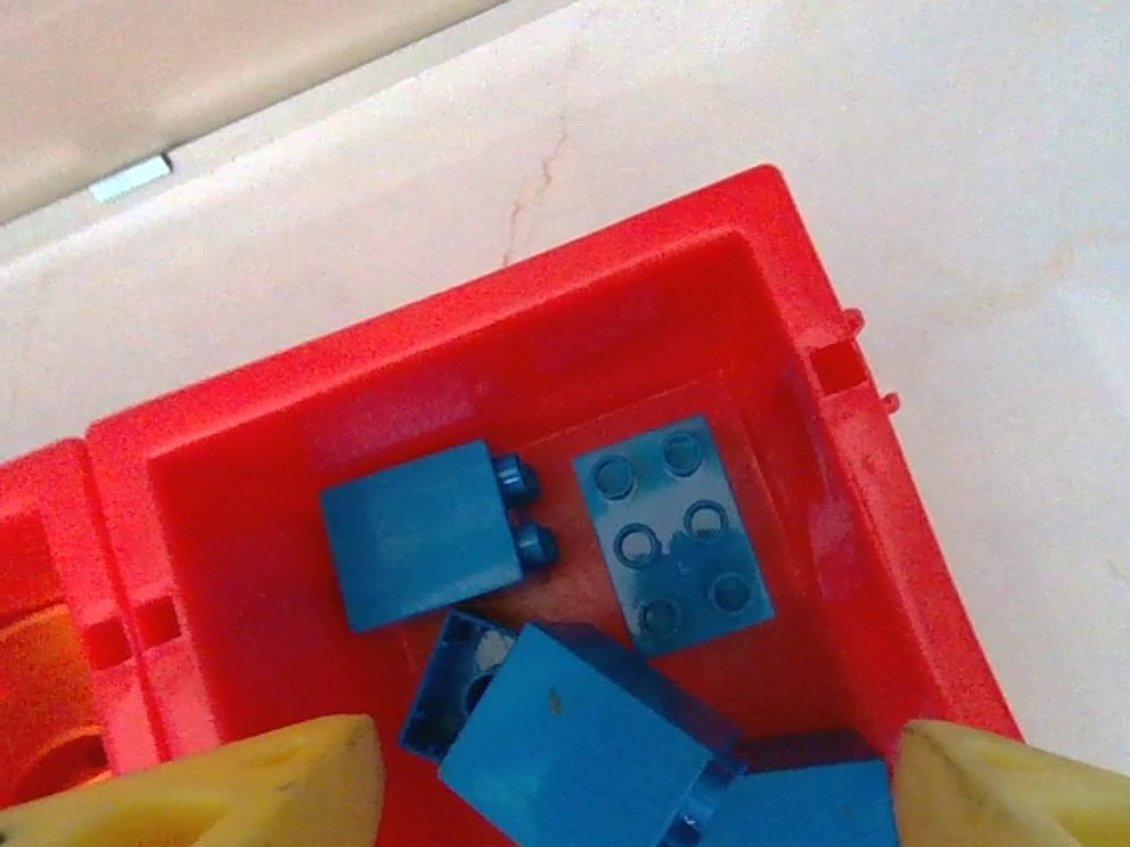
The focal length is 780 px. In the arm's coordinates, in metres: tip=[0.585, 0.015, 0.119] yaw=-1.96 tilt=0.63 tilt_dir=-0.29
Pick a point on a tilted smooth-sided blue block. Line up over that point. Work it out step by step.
Tilted smooth-sided blue block: pixel (583, 766)
Where the gripper would land: (654, 715)
Gap right in the picture ≈ -0.011 m
Gap up in the picture ≈ -0.009 m
Picture right, in the arm's axes = (cos(yaw), sin(yaw)) = (cos(-1.96), sin(-1.96)) = (-0.379, -0.925)
Picture up, in the arm's axes = (-sin(yaw), cos(yaw)) = (0.925, -0.379)
Move = gap right * picture right + gap up * picture up = -0.011 * (-0.379, -0.925) + (-0.009) * (0.925, -0.379) = (-0.004, 0.014) m
Goal = tip + move = (0.585, 0.015) + (-0.004, 0.014) = (0.581, 0.029) m
Length of the move = sqrt((-0.004)^2 + 0.014^2) = 0.015 m
Already lined up (within 0.02 m)? 0.015 < 0.02, so yes
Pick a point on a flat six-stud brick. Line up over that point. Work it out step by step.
Flat six-stud brick: pixel (673, 533)
Where the gripper would land: (654, 715)
Gap right in the picture ≈ 0.002 m
Gap up in the picture ≈ 0.032 m
Picture right, in the arm's axes = (cos(yaw), sin(yaw)) = (cos(-1.96), sin(-1.96)) = (-0.379, -0.925)
Picture up, in the arm's axes = (-sin(yaw), cos(yaw)) = (0.925, -0.379)
Move = gap right * picture right + gap up * picture up = 0.002 * (-0.379, -0.925) + 0.032 * (0.925, -0.379) = (0.029, -0.014) m
Goal = tip + move = (0.585, 0.015) + (0.029, -0.014) = (0.614, 0.001) m
Length of the move = sqrt(0.029^2 + (-0.014)^2) = 0.032 m
Already lined up (within 0.02 m)? 0.032 >= 0.02, so no
